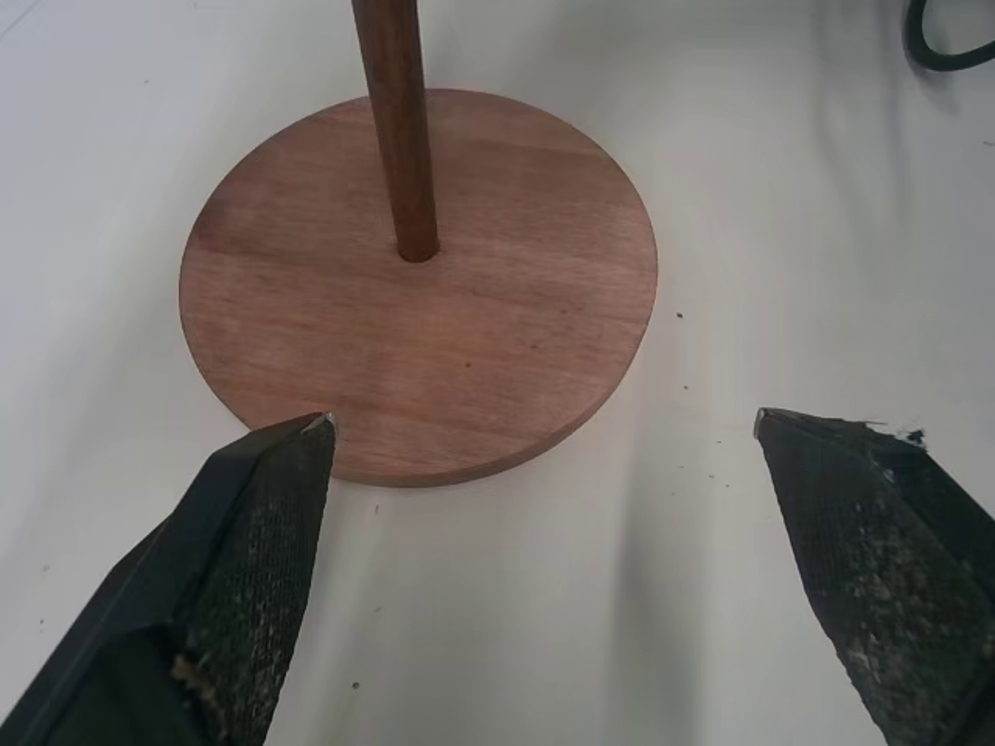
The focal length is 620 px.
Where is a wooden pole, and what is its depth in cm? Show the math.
Position in the image: (394, 139)
Opposite edges: (376, 133), (428, 124)
Size in pixels = sqrt((428 - 376)^2 + (133 - 124)^2) = 53 px
Actual size: about 1.2 cm
Distance = focal length * actual size / size in pixels = 620 * 1.2 / 53 = 14.0 cm
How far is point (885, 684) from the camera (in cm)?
7.1
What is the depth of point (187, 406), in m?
0.171
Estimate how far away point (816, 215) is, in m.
0.201
